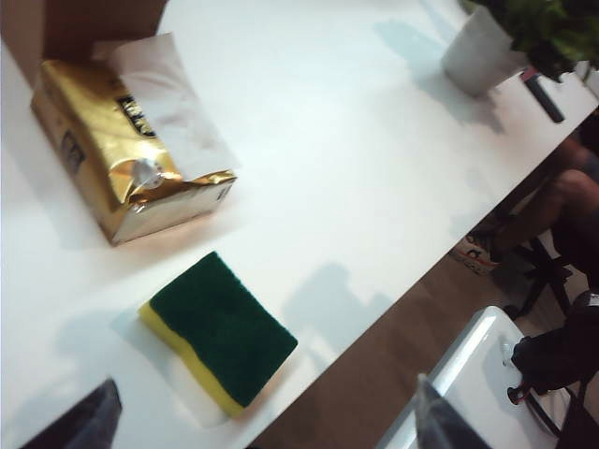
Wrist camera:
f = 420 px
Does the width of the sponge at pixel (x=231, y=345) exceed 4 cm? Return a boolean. True
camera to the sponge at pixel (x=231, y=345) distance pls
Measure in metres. Roughly 0.309 m.
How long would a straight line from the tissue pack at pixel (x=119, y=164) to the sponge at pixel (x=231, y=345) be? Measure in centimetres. Roughly 15.2 cm.
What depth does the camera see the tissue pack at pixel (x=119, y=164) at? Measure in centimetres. Roughly 30.0 cm.
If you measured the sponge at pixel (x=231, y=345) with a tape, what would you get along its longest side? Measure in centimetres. Roughly 10.0 cm.
